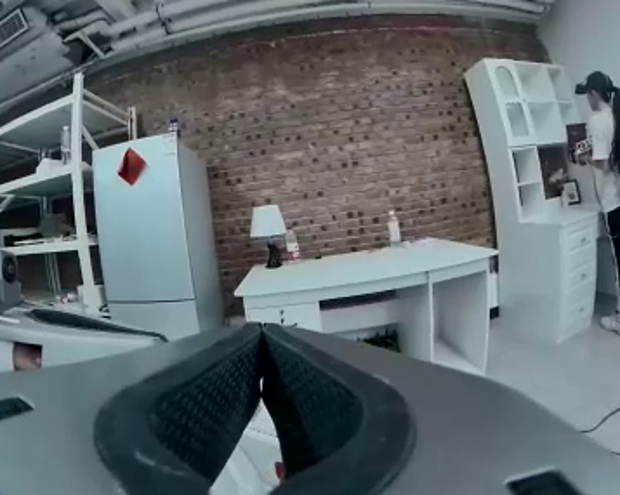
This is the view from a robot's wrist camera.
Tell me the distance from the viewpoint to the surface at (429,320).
1.24 m
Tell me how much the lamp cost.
Can't tell from a photo.
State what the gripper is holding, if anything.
The gripper doesn't appear to be holding anything, and its jaws are together at the tips.
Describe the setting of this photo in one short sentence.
It is an indoor room with a brick wall, white furniture and exposed pipes along the ceiling.
